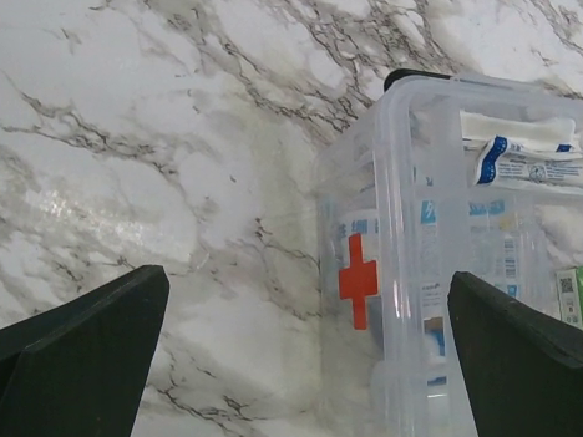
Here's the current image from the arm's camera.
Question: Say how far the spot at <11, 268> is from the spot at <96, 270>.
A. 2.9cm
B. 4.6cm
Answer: B. 4.6cm

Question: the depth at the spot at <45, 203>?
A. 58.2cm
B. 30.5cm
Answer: B. 30.5cm

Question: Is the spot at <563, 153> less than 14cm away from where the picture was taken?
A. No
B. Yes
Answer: A. No

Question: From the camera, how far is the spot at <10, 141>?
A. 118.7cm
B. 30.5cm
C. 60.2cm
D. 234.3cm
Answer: B. 30.5cm

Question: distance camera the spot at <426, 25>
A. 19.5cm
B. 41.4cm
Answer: B. 41.4cm

